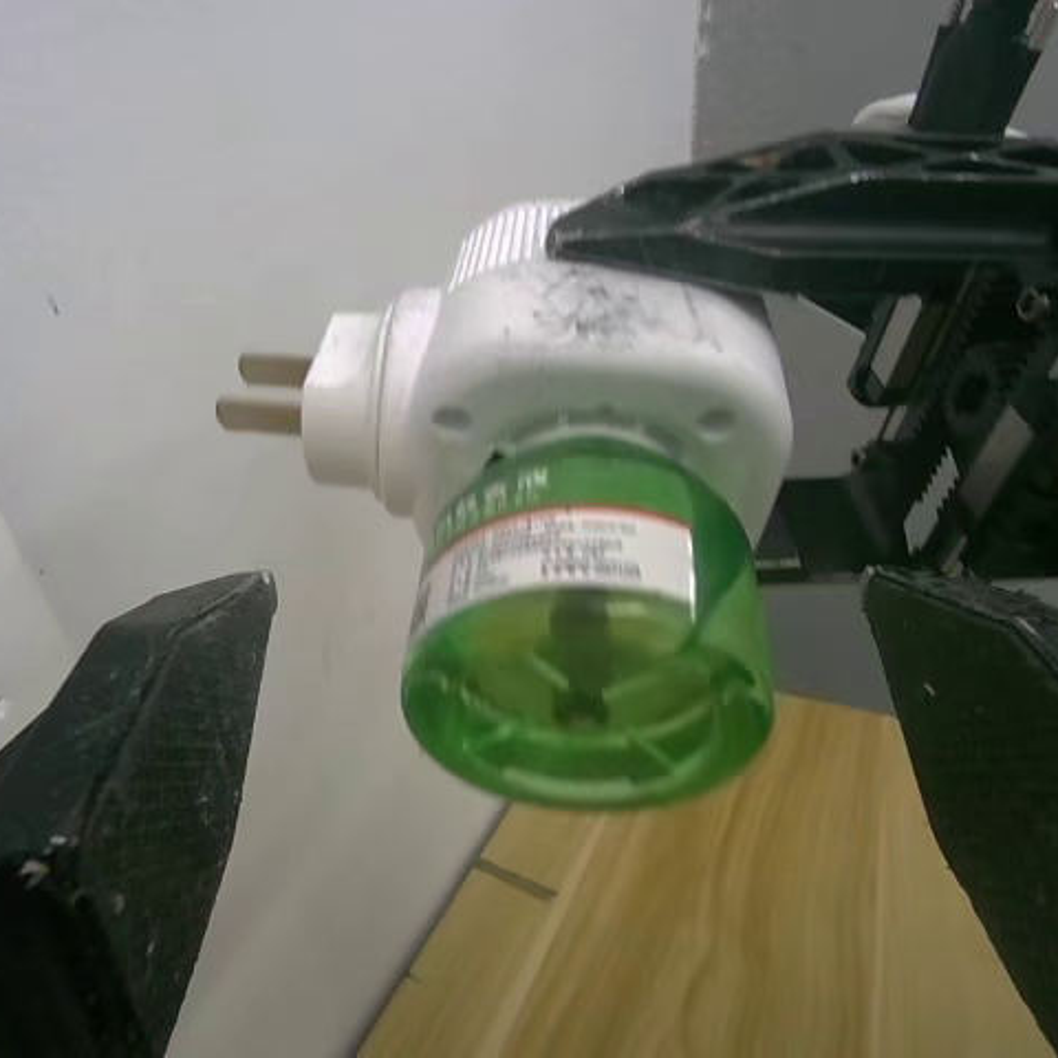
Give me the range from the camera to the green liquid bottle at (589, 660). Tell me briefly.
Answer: Estimated at 3.7 inches.
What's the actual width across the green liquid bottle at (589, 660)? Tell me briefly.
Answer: About 1.5 inches across.
